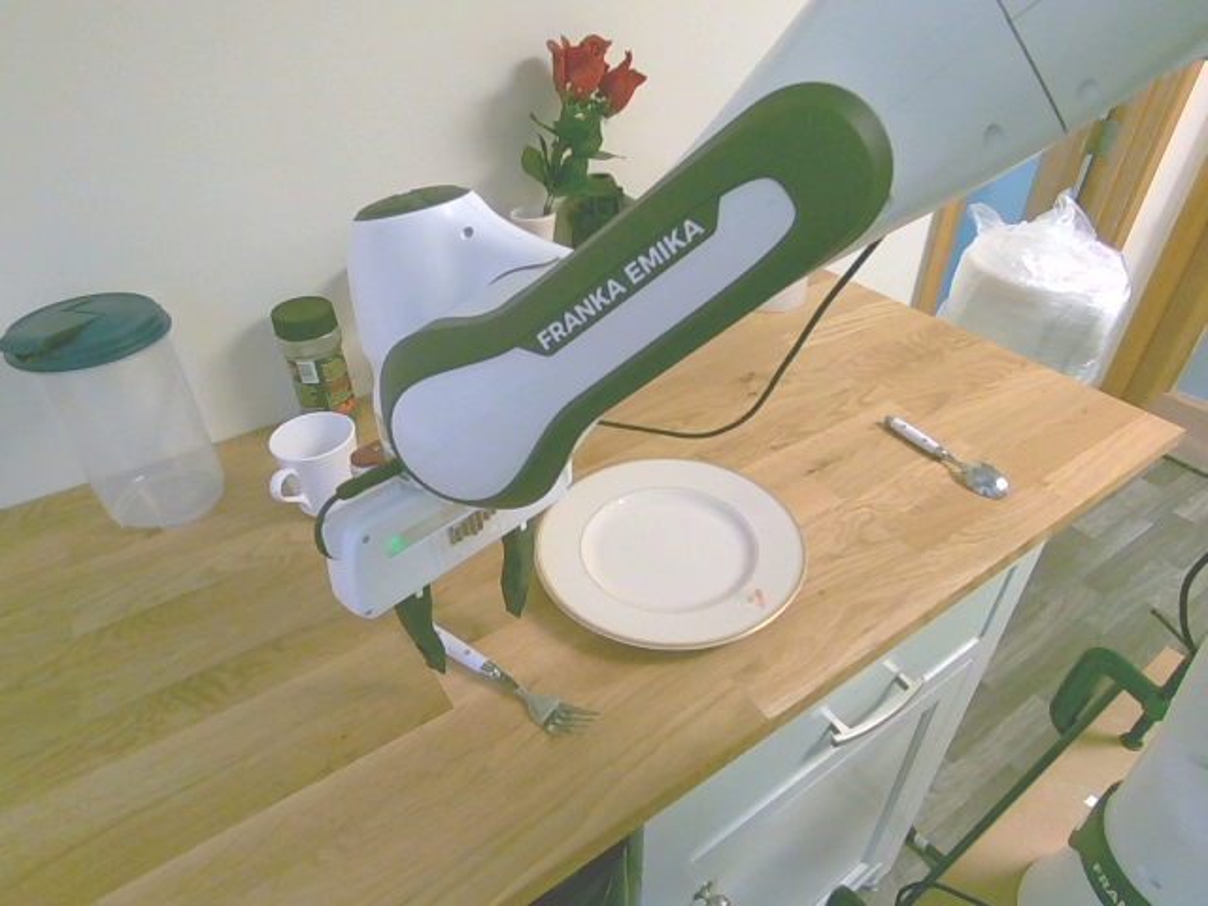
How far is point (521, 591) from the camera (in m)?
0.611
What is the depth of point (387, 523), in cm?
46.9
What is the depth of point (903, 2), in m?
0.253
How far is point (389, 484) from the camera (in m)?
0.478
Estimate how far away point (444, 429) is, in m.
0.327
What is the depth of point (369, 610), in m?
0.483
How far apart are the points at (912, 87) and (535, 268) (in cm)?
20.6
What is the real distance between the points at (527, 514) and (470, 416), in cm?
25.6
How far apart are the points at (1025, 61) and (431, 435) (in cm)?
26.5
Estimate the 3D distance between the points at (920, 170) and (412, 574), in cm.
38.5
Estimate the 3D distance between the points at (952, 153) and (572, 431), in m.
0.180
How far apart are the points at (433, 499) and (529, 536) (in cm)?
12.1
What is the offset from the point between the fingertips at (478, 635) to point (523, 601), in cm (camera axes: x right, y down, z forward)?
3.6, -2.5, 1.2
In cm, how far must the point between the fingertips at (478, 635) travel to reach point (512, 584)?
4.9
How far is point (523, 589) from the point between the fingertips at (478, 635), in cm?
5.2
